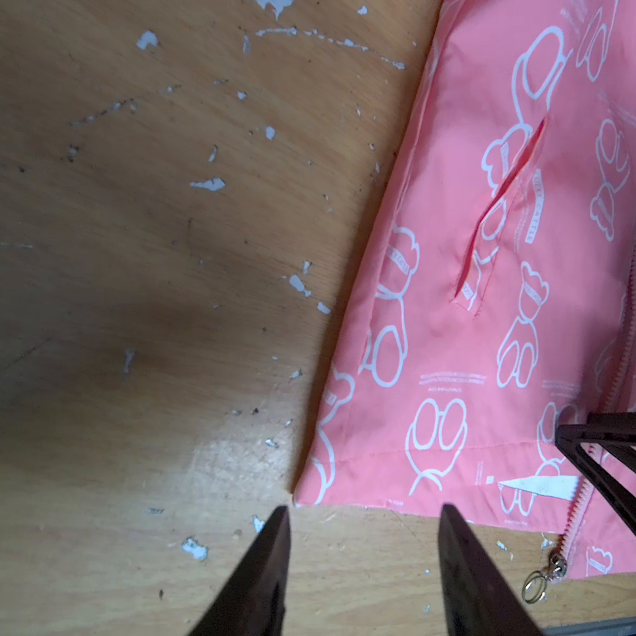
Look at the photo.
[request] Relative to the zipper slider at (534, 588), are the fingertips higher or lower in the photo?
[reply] higher
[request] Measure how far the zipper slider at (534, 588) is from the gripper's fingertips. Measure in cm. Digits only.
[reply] 23.9
